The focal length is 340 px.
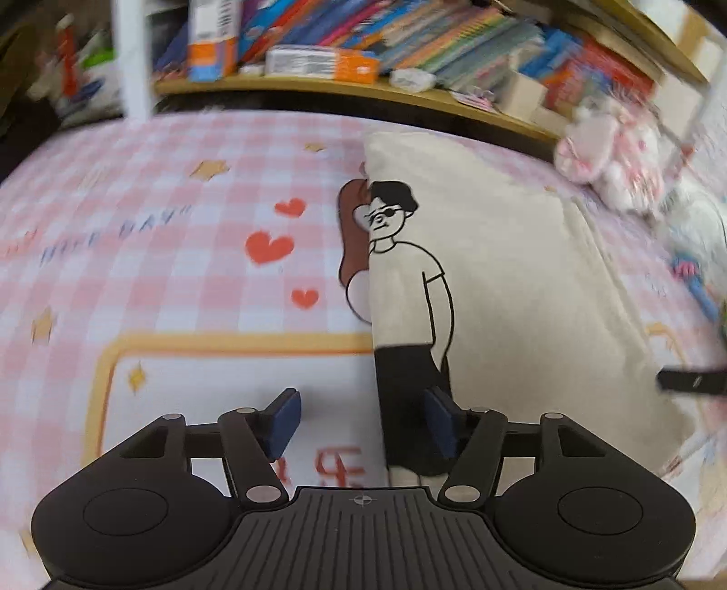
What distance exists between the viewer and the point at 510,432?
8.6cm

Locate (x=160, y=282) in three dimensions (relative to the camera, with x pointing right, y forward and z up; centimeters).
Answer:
(-13.5, 19.5, 1.9)

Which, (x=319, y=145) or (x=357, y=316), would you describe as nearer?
(x=357, y=316)

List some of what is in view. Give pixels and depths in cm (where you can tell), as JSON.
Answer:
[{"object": "pink checked cloth", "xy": [159, 191], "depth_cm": 24.8}, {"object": "cream T-shirt", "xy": [500, 282]}]

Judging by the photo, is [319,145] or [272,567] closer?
[272,567]

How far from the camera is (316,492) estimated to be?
0.062 meters

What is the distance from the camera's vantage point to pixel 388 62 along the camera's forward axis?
40.1cm

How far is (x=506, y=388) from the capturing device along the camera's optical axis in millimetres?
181

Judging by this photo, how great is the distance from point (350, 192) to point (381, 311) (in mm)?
139

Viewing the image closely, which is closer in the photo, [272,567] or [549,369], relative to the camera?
[272,567]

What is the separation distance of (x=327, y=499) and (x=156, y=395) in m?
0.141

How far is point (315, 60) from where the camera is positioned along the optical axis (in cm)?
34.7

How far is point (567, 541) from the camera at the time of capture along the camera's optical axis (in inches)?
1.66

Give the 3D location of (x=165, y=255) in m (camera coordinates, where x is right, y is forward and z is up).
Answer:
(-0.141, 0.209, 0.040)

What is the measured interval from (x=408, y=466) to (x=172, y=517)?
117 millimetres

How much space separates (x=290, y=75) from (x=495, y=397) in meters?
0.436

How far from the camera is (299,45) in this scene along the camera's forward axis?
13.93 inches

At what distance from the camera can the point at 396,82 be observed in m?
0.391
